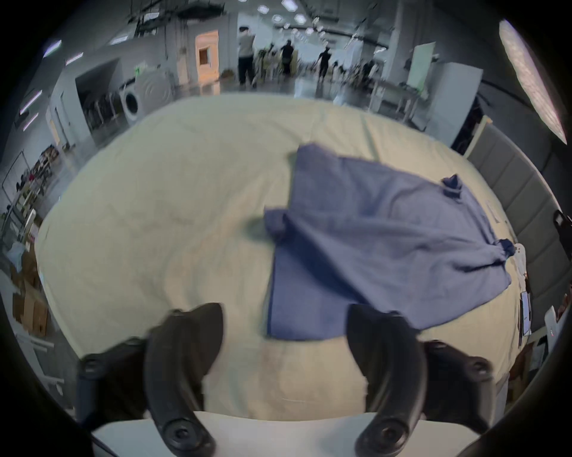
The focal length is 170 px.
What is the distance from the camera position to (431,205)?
10.70 inches

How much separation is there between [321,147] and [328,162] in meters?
0.06

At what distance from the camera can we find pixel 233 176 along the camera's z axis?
262 mm

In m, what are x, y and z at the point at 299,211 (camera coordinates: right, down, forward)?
(0.018, -0.022, 0.221)

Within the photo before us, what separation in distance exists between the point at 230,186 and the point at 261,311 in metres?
0.18

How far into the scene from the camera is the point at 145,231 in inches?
7.42

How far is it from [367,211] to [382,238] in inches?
1.93

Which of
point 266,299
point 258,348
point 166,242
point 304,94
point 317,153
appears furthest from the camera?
point 304,94

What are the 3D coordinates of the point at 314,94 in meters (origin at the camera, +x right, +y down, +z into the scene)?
(0.601, -2.892, 2.876)

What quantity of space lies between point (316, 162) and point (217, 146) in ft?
0.70

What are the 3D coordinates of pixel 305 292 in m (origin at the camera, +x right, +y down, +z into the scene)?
(0.020, 0.065, 0.165)

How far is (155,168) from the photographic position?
273 mm

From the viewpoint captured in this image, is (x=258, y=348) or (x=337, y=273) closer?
(x=258, y=348)

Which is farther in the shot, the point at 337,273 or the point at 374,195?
the point at 374,195

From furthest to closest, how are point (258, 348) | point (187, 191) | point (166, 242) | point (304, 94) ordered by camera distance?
point (304, 94) → point (187, 191) → point (166, 242) → point (258, 348)

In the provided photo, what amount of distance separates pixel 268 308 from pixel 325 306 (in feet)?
0.19

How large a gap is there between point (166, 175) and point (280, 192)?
0.22m

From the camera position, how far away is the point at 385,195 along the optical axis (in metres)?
0.26

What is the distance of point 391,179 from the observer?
0.974 ft

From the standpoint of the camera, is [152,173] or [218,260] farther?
[152,173]

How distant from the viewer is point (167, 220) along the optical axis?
0.20 meters

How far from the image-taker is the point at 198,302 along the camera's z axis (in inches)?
5.84

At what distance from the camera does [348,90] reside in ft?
12.82
